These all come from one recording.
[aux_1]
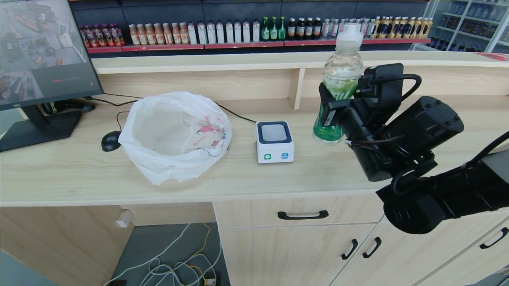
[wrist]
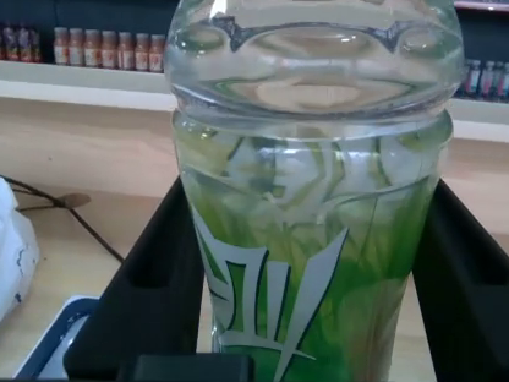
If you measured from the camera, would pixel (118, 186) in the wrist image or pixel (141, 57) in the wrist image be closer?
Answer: pixel (118, 186) in the wrist image
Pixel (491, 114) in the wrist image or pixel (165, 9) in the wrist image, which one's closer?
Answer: pixel (491, 114) in the wrist image
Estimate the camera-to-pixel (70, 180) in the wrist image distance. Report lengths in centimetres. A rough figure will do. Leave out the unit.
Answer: 61
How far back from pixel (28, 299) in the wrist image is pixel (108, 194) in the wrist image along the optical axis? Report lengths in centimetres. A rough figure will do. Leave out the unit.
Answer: 21
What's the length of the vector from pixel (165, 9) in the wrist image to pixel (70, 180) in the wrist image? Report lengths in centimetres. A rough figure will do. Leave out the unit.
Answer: 165
